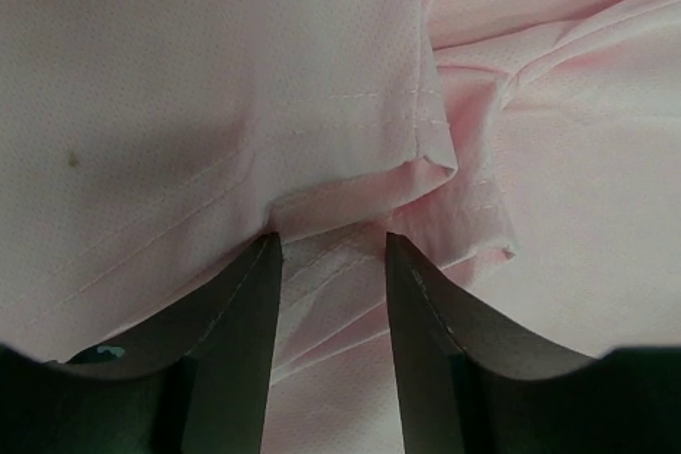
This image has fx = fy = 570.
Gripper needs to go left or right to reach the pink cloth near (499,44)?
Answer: right
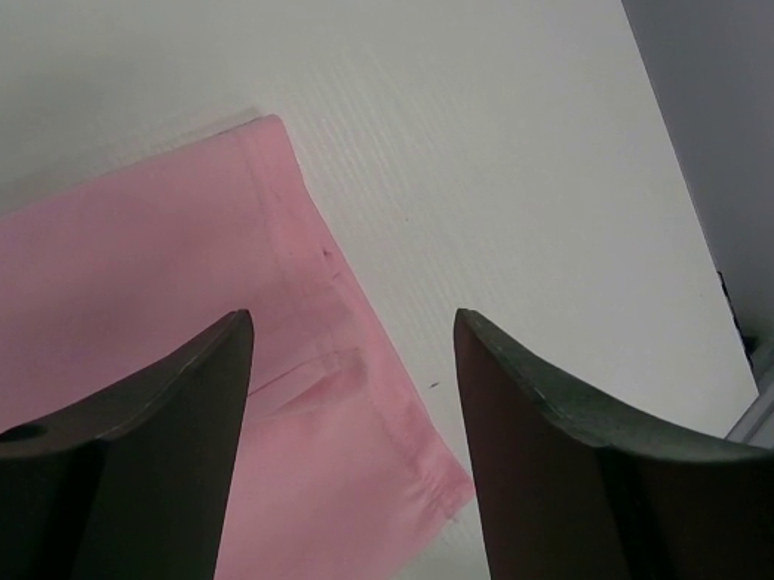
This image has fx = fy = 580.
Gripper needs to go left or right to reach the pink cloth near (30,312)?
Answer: left
